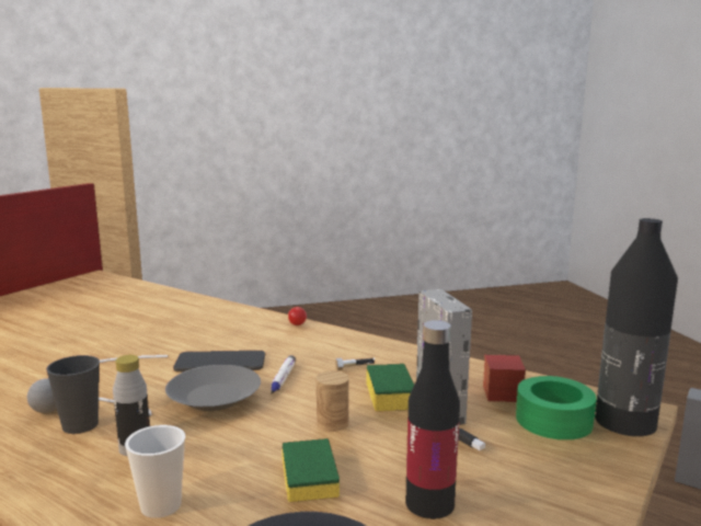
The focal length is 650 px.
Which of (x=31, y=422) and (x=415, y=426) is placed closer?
(x=415, y=426)

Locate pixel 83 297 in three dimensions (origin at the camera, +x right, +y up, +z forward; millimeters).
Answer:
(-639, -83, 1560)

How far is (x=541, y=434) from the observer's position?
3.099ft

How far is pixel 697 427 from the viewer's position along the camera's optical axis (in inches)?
80.58

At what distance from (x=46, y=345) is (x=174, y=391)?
0.386 meters

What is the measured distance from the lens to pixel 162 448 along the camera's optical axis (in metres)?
0.798

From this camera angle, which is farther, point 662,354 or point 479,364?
point 479,364

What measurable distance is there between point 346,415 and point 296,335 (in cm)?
38.3

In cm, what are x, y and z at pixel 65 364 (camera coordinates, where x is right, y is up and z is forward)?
(-42.6, -15.1, 97.1)

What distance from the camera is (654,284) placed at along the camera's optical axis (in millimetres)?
886

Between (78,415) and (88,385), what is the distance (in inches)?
1.91

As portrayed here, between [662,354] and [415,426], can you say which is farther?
[662,354]

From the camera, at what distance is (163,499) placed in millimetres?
758

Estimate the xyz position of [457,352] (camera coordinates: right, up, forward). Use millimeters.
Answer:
(154, -129, 942)

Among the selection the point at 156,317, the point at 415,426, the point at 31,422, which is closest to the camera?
the point at 415,426

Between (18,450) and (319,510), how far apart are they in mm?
444

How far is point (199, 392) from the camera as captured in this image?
106.8 cm

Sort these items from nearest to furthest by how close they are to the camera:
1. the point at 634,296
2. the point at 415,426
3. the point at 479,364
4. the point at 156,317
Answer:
the point at 415,426 → the point at 634,296 → the point at 479,364 → the point at 156,317

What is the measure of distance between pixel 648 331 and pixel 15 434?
91.5cm

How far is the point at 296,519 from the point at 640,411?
20.59 inches

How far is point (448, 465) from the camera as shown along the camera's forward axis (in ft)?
2.462

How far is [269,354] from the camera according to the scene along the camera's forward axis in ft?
4.042

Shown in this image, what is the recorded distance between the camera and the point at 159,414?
1.005 m
